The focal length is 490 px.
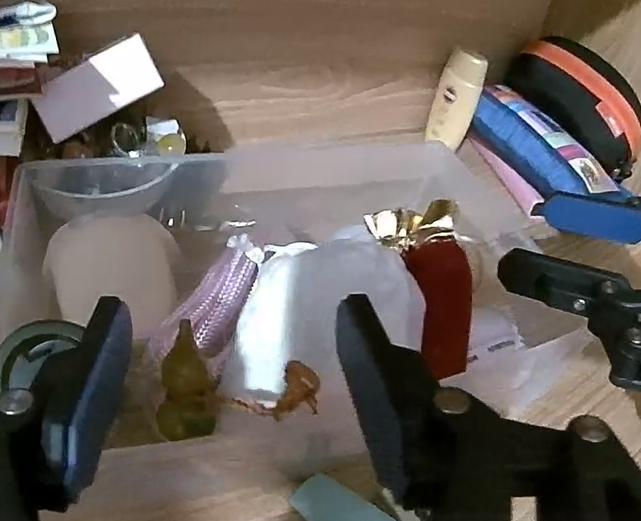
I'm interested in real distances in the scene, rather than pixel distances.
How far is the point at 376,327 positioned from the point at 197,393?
2.89 inches

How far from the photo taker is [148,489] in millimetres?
172

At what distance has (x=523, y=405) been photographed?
26.7cm

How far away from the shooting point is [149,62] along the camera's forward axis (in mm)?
240

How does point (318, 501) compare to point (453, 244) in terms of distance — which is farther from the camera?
point (453, 244)

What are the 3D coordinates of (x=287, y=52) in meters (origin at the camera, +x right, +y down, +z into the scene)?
(-0.023, -0.160, 0.355)

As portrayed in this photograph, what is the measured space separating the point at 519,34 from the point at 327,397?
1.514ft

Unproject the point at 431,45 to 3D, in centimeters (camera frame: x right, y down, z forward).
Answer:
(10.9, -19.3, 41.9)

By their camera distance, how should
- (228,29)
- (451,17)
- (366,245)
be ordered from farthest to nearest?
(451,17), (228,29), (366,245)

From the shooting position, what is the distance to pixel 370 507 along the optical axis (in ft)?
0.63

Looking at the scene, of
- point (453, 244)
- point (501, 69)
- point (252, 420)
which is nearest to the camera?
point (252, 420)

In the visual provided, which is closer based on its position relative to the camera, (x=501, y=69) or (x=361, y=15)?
(x=361, y=15)

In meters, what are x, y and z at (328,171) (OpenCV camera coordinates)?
(0.005, -0.052, 0.289)

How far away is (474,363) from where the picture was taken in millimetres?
202

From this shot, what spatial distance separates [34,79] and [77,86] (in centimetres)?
3.3

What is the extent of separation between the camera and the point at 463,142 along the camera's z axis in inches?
19.36

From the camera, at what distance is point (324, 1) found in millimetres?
339

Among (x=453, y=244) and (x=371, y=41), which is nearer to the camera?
(x=453, y=244)

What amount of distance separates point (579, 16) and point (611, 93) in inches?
4.62

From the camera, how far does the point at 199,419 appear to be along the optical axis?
14.9cm

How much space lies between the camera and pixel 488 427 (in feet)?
0.25

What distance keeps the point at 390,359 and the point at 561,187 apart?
1.110 ft

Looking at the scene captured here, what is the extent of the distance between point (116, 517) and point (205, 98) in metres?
0.29
